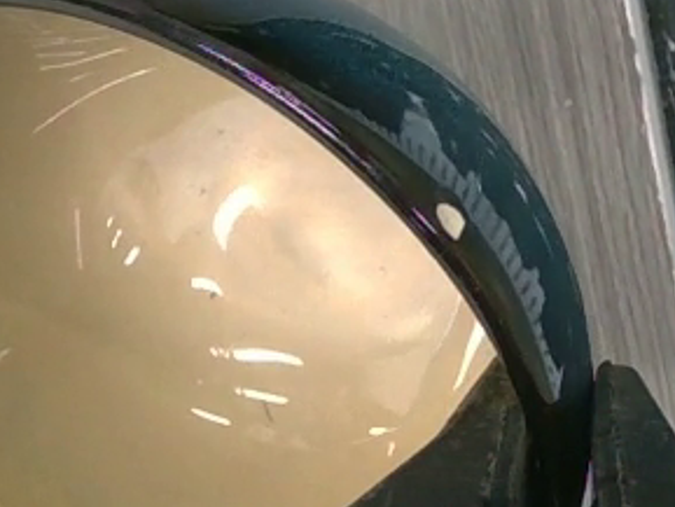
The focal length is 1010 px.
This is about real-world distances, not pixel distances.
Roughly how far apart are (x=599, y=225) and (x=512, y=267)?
21.1 cm

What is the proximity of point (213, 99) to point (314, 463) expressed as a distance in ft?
0.206

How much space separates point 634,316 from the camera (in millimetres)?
316

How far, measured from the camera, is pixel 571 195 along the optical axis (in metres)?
0.317

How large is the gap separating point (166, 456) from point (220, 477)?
10 mm

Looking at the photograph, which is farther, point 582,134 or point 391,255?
point 582,134

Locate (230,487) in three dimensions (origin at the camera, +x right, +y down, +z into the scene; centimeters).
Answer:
(-1.7, 4.0, 18.1)

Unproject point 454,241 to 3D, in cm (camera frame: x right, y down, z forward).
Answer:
(1.3, -0.1, 10.7)

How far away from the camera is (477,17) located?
1.048 feet

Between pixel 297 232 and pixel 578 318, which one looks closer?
pixel 578 318

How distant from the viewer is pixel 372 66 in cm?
11.8

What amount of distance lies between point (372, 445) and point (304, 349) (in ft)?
0.063

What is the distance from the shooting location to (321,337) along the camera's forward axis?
0.169 metres

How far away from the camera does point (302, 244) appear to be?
16.5 centimetres

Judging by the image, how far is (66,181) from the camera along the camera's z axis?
16.7 centimetres

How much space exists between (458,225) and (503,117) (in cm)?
22.2

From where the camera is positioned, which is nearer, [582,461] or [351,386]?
[582,461]

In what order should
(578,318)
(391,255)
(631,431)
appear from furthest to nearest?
(391,255) > (578,318) > (631,431)

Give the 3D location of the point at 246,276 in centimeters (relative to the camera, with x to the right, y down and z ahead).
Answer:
(-1.4, 0.4, 17.2)

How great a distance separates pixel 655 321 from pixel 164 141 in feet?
0.660

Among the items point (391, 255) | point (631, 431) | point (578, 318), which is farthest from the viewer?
point (391, 255)

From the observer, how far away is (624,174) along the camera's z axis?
305mm

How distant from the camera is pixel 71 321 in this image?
181 millimetres
